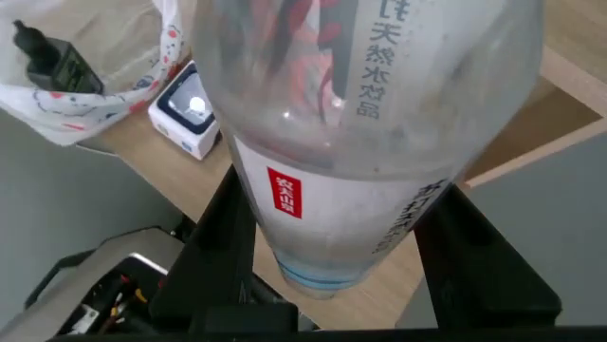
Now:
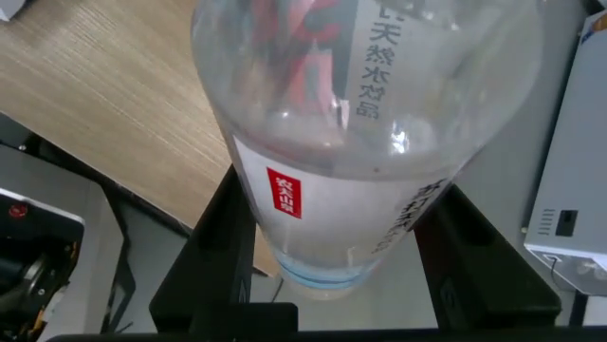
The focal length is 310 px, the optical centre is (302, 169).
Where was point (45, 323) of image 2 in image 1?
out of view
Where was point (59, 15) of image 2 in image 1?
[223, 154]
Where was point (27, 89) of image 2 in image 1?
[200, 203]
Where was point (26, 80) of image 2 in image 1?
[200, 197]
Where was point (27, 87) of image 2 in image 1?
[200, 202]
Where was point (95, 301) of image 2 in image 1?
out of view
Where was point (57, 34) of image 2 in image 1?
[221, 166]
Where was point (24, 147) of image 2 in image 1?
[171, 235]
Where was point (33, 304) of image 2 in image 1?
out of view
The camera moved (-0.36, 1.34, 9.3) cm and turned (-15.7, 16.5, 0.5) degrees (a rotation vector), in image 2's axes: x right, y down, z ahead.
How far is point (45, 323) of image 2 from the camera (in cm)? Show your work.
In image 1: out of view, so can't triangulate
Depth ≈ 72.7 cm
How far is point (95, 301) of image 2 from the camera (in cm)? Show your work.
In image 1: out of view, so can't triangulate
Depth ≈ 73.4 cm
